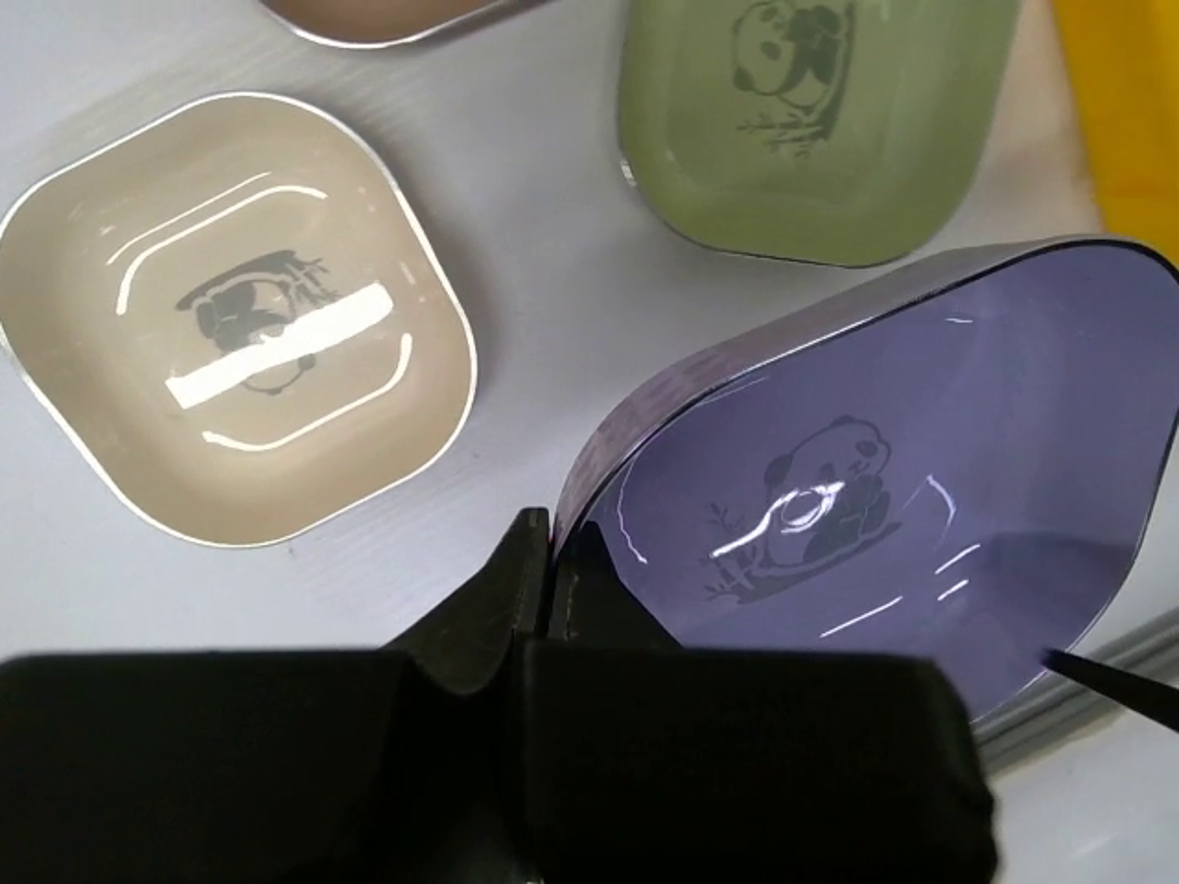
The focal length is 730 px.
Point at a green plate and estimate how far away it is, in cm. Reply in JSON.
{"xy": [800, 129], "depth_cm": 29.1}
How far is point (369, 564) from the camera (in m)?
0.321
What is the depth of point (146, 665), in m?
0.034
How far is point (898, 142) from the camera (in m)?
0.295
